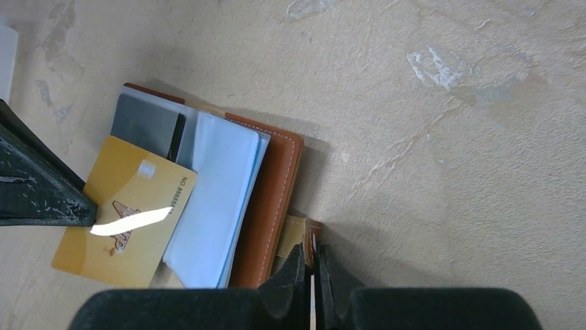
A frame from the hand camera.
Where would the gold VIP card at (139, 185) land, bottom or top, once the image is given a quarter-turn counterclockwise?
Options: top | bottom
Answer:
bottom
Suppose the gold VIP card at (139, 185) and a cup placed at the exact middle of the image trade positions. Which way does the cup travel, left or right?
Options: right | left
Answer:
left
